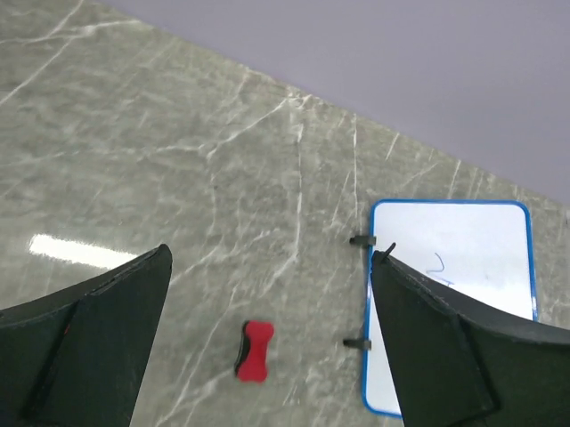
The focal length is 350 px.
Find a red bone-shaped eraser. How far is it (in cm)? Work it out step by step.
Pixel: (256, 334)
Edge pixels: (249, 381), (259, 321)
Size in pixels = √((259 - 249)² + (381 - 321)²) = 61 px
True size ≈ 7.1 cm
Distance from the camera = focal length · true size / size in pixels = 350 · 7.1 / 61 = 40.7 cm
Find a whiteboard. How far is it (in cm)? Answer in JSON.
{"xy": [472, 245], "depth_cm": 47.8}
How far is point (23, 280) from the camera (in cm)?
36.6
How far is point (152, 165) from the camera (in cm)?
44.0
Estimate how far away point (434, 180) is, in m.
0.629
